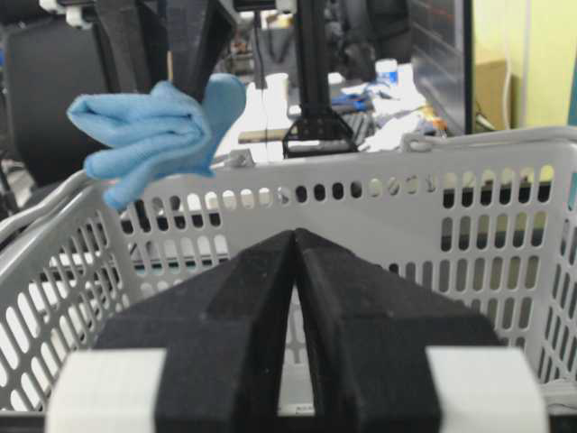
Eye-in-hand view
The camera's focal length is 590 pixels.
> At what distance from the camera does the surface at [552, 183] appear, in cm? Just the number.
40.4
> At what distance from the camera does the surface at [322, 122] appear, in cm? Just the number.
82.0
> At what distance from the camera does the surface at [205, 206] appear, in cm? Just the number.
42.7
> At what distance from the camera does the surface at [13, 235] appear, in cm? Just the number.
35.0
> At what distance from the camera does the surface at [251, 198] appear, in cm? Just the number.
43.6
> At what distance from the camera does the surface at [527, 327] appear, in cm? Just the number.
43.9
